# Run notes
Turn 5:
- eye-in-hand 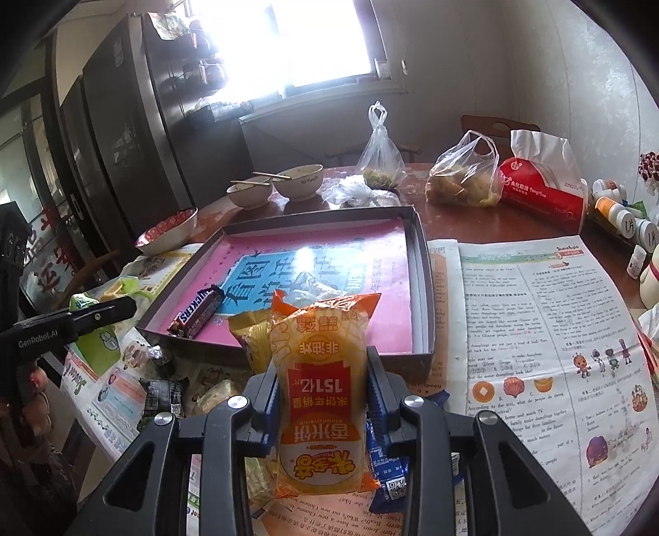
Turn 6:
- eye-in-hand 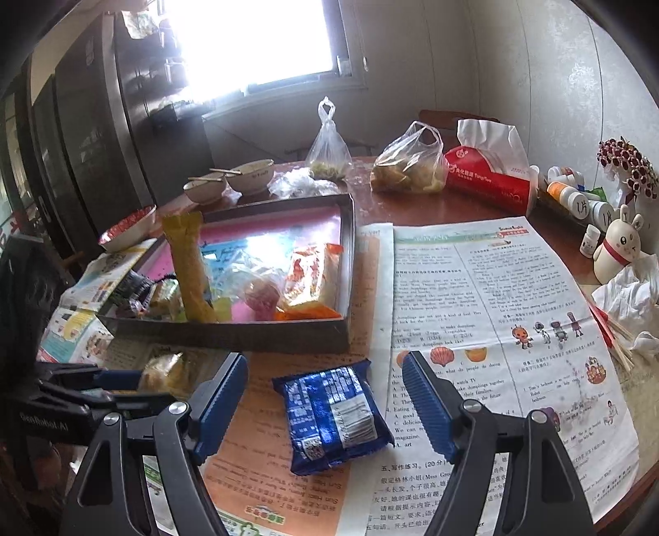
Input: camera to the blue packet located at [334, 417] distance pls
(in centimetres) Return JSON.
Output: {"answer_cm": 13.4}
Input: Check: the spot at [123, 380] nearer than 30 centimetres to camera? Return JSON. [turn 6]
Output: {"answer": true}
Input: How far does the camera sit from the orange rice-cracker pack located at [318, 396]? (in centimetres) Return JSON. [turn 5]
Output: {"answer_cm": 9.4}
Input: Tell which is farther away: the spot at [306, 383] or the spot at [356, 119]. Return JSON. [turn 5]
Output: {"answer": "spot at [356, 119]"}
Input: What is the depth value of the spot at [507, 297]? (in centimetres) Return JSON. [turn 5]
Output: {"answer_cm": 21.1}
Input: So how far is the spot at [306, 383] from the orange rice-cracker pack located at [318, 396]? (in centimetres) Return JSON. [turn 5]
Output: {"answer_cm": 0.7}
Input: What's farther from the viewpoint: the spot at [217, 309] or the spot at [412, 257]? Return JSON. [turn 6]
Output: {"answer": "spot at [412, 257]"}
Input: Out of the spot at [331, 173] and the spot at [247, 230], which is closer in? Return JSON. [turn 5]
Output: {"answer": "spot at [247, 230]"}
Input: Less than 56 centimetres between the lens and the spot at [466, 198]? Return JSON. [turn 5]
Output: {"answer": true}
